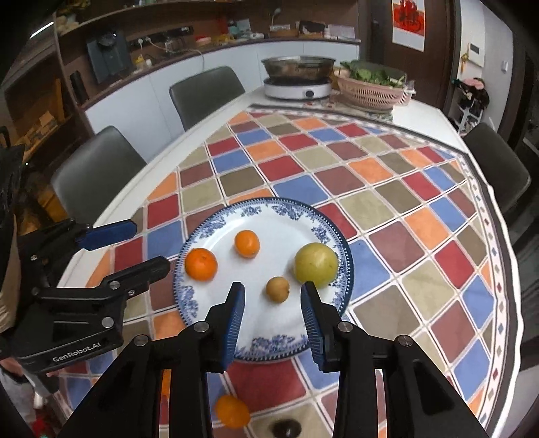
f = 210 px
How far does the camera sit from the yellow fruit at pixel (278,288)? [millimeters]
about 208 millimeters
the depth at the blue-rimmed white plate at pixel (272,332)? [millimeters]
about 196 millimeters
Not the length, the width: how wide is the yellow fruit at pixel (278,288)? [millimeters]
about 25 millimeters
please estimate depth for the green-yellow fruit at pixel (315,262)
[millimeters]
about 202 millimeters
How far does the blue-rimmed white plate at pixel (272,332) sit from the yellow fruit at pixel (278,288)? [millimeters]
about 47 millimeters
